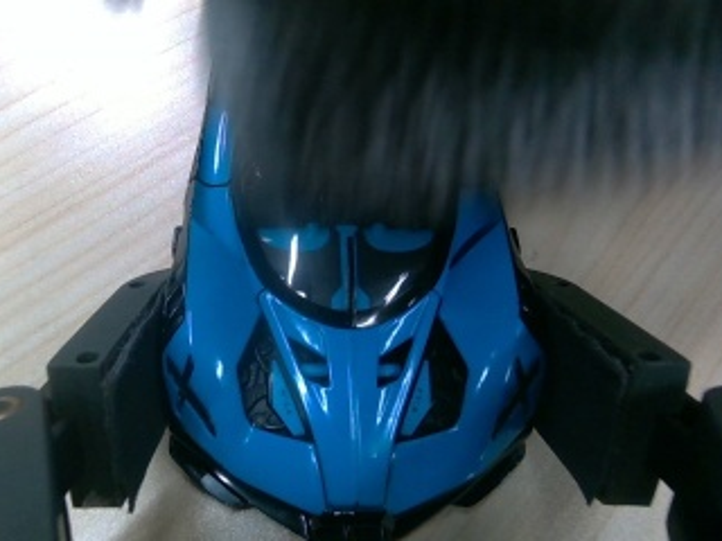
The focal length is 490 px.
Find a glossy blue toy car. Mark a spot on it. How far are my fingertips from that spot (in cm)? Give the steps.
Where the fingertips would meet: at (337, 303), depth ~ 11.4 cm
Glossy blue toy car: at (353, 370), depth ~ 7.3 cm
Ahead = object depth - fingertip depth = 7.3 - 11.4 = -4.1 cm
Right of the fingertips ~ -0.1 cm
Down from the fingertips ~ 0.7 cm
Distance = sqrt(ahead**2 + right**2 + down**2) = sqrt((-4.1)**2 + (-0.1)**2 + 0.7**2) = 4.2 cm
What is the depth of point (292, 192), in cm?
8.3
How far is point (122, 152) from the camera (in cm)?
13.7
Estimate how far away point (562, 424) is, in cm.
7.5
